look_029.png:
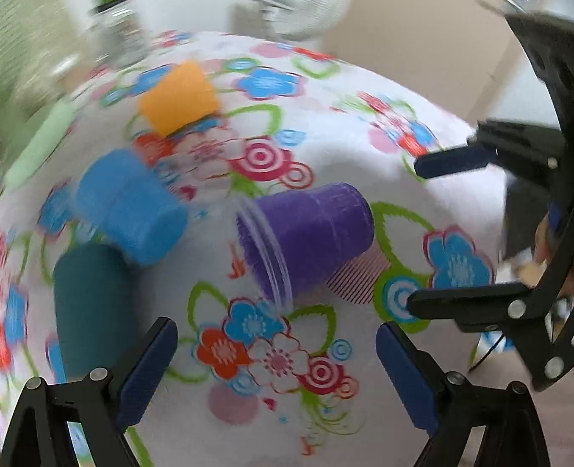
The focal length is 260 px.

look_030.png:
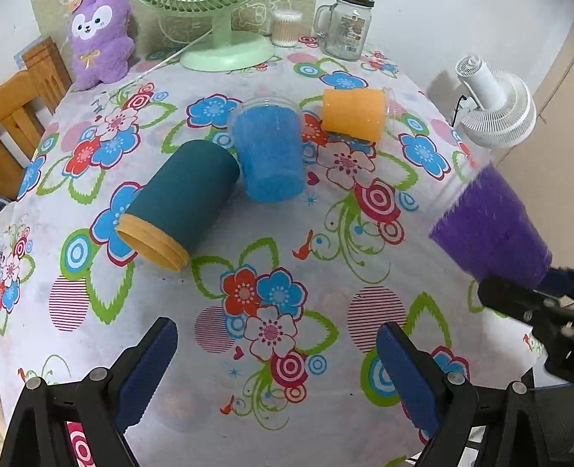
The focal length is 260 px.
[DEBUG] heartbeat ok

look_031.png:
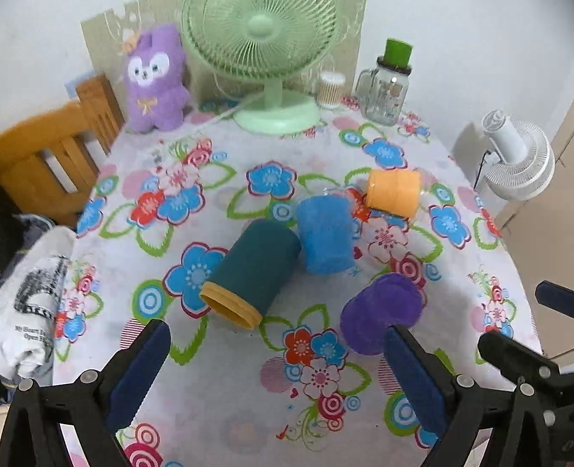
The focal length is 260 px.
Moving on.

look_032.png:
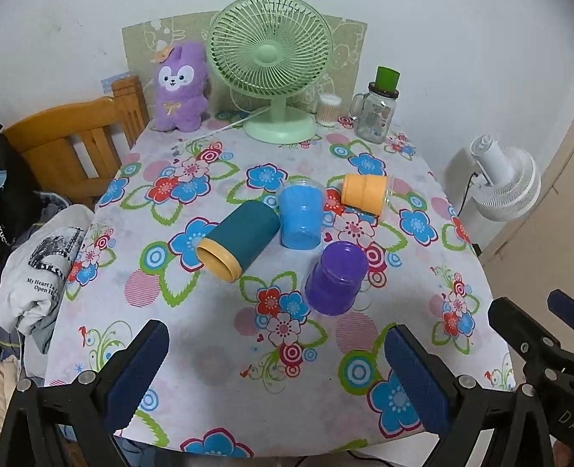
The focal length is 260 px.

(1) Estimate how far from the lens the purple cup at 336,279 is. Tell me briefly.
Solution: About 0.262 m.
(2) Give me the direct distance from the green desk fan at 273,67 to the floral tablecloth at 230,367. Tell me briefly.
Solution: The distance is about 0.451 m.
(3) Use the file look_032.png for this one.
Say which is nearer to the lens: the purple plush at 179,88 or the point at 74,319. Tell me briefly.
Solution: Looks like the point at 74,319.
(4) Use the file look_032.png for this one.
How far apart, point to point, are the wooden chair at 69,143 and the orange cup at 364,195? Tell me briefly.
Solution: 0.872 m
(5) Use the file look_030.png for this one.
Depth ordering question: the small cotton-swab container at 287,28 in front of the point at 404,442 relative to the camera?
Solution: no
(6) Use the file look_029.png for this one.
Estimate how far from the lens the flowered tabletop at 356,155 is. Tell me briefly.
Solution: Roughly 0.238 m.
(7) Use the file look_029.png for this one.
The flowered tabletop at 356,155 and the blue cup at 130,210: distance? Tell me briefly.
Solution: Approximately 0.201 m.
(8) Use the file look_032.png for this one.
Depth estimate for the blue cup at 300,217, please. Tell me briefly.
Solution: Somewhere near 0.340 m.
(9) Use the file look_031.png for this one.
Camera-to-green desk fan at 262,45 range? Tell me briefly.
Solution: The depth is 0.280 m.
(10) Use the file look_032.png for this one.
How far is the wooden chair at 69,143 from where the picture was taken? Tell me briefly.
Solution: Looks like 0.582 m.
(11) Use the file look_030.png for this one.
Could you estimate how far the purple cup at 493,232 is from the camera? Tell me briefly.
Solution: I'd say 0.107 m.
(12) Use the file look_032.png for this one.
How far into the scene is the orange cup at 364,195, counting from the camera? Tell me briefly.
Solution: Depth: 0.394 m.
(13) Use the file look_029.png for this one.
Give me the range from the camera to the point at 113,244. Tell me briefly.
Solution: 0.160 m, roughly.
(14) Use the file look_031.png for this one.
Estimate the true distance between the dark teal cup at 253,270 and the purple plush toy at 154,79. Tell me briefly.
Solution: Around 0.410 m.
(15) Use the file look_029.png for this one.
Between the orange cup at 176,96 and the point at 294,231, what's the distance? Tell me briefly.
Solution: roughly 0.180 m
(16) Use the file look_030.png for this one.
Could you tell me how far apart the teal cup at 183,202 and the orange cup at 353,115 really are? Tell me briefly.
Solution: Around 0.201 m, point to point.
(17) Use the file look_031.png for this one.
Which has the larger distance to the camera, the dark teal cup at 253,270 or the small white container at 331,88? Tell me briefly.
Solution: The small white container.
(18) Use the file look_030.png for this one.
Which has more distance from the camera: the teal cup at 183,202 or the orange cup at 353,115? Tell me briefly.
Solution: the orange cup
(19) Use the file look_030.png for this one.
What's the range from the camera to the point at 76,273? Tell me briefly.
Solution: Somewhere near 0.193 m.
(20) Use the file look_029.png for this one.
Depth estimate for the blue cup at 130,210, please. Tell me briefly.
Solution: Close to 0.146 m.
